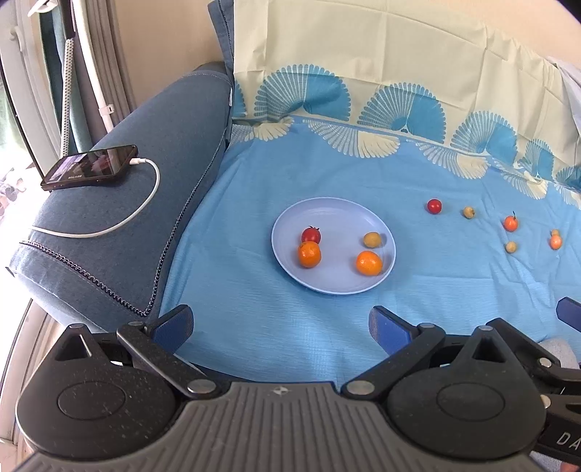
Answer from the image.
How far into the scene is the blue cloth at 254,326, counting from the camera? Its depth is about 335 millimetres.
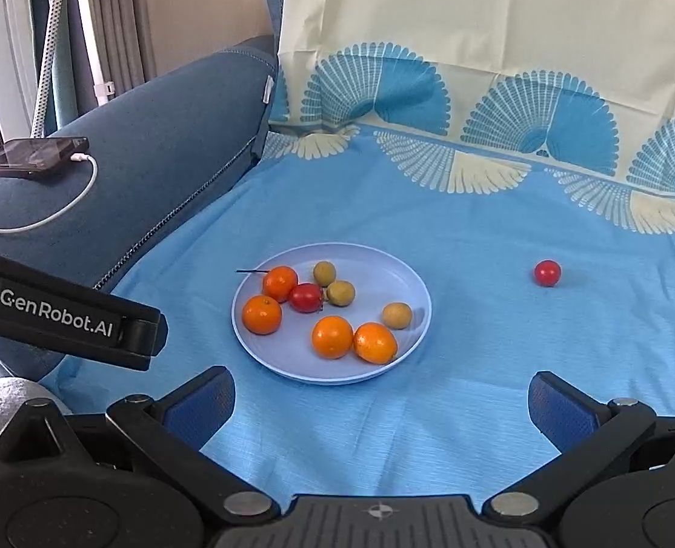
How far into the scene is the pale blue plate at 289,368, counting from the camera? Its depth is about 406 millimetres.
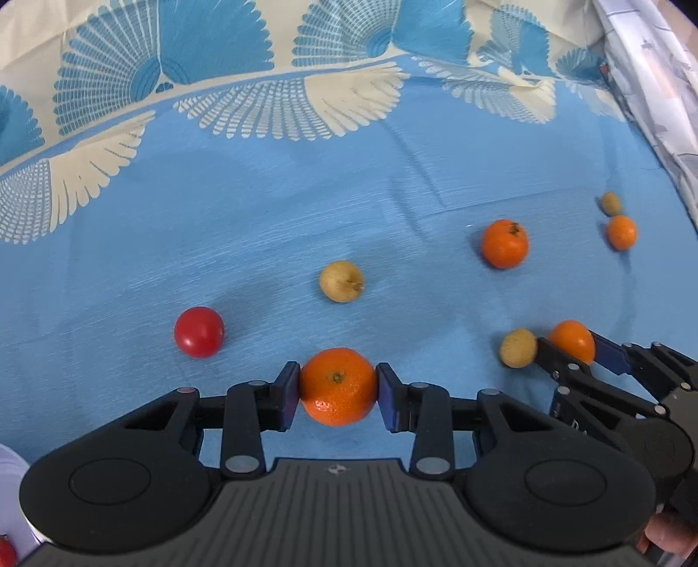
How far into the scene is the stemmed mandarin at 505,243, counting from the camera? Its depth is about 210 millimetres.
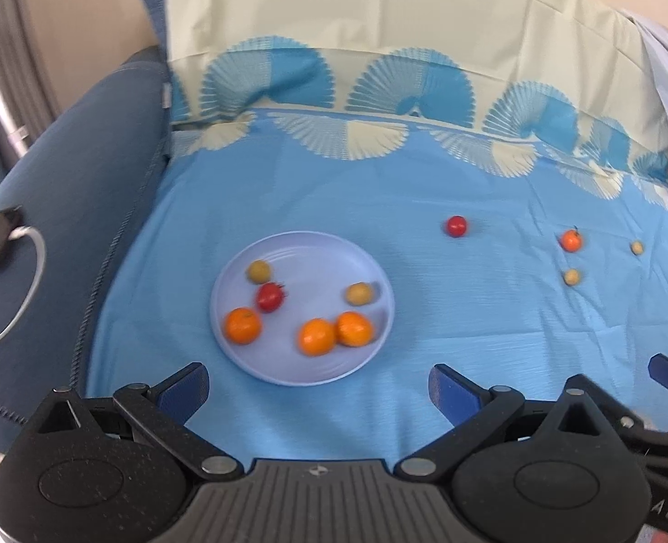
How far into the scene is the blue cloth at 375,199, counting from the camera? Its depth is about 498 millimetres.
